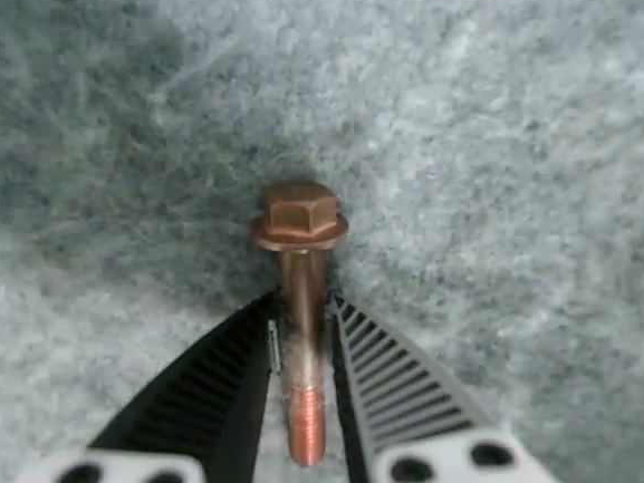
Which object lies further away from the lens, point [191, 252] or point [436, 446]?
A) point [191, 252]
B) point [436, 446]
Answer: A
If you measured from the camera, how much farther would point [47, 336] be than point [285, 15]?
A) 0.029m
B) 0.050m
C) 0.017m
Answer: A
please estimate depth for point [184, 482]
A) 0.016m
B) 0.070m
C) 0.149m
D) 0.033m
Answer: B
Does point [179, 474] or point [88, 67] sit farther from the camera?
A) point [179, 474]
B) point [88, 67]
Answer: B
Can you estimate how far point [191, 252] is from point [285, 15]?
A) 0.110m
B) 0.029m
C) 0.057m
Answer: C
